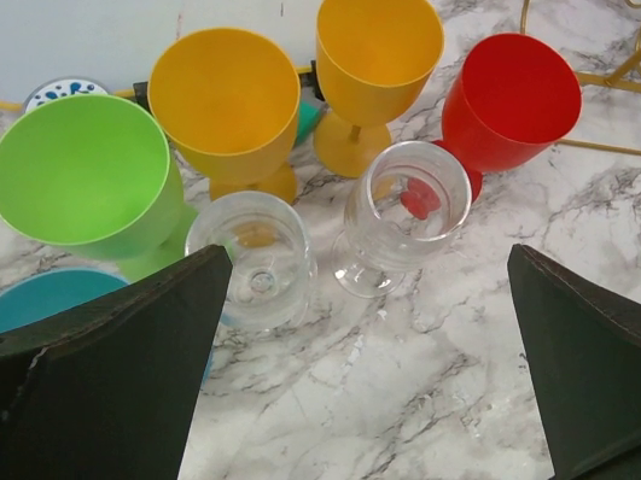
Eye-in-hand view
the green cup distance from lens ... 29.2 cm
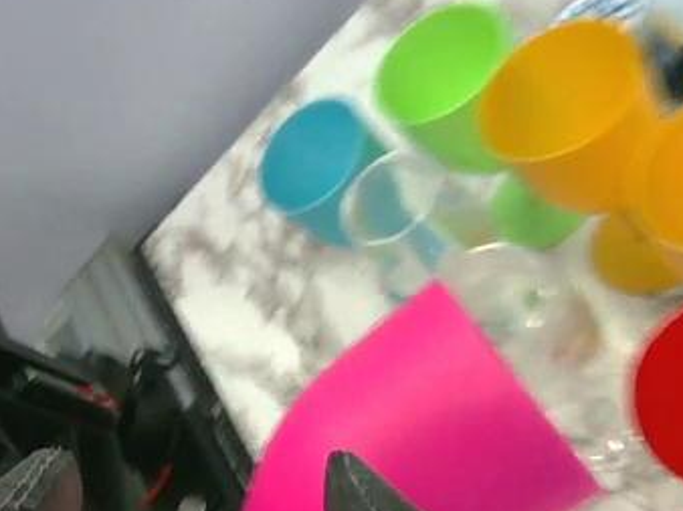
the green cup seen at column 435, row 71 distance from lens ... 50.6 cm
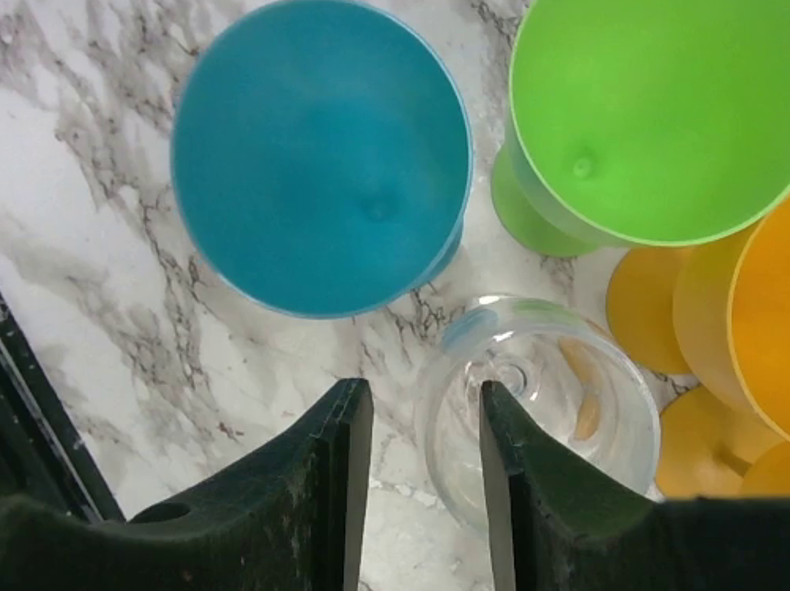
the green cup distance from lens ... 21.0 cm
